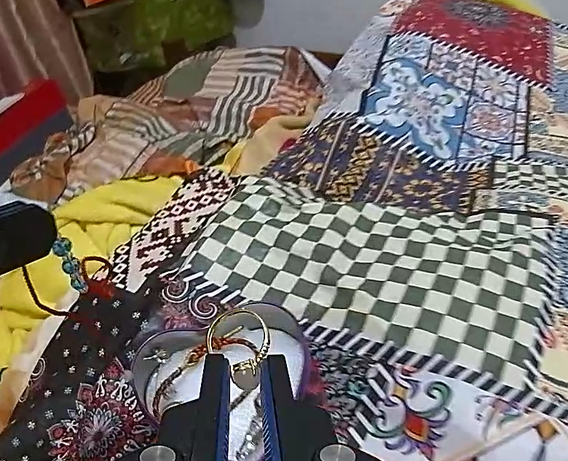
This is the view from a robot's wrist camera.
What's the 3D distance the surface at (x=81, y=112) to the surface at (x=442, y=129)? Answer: 76.4 centimeters
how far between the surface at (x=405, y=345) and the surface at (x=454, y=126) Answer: It comes to 36.5 centimeters.
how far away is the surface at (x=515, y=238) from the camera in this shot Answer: Close to 30.9 centimeters.
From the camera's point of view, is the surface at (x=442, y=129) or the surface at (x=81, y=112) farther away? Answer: The surface at (x=81, y=112) is more distant.
